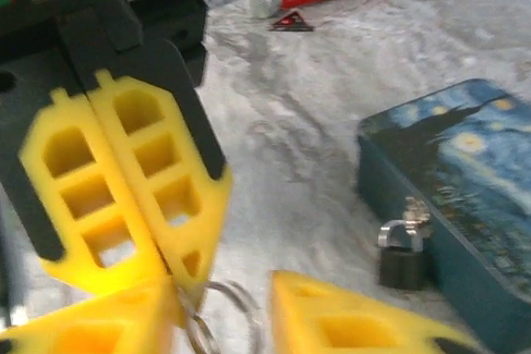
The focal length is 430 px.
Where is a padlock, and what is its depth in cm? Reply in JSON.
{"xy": [402, 264], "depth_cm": 30.2}
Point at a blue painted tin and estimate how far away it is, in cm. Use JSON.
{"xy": [468, 149], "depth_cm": 30.5}
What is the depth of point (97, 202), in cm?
9.6
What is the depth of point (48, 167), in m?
0.093
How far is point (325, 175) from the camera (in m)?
0.406
